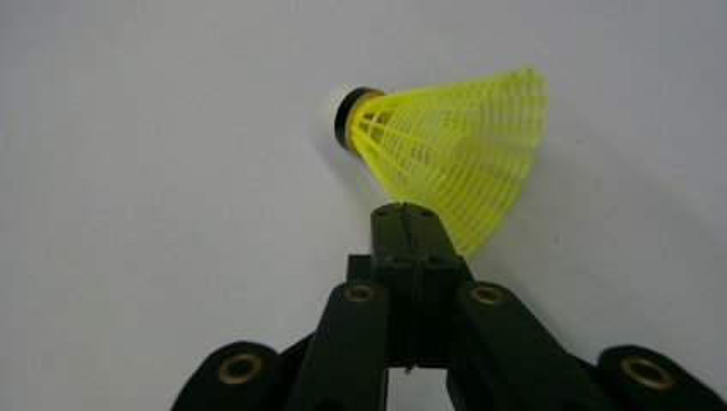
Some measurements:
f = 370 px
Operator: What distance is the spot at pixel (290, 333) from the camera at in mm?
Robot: 133mm
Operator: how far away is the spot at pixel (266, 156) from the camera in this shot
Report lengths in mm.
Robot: 165mm
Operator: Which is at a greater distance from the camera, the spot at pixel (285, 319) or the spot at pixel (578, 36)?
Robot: the spot at pixel (578, 36)
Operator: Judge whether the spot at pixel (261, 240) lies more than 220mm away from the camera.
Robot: no
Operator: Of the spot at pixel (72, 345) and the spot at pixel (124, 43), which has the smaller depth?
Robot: the spot at pixel (72, 345)
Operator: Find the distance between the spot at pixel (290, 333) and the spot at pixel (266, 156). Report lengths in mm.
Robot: 76mm
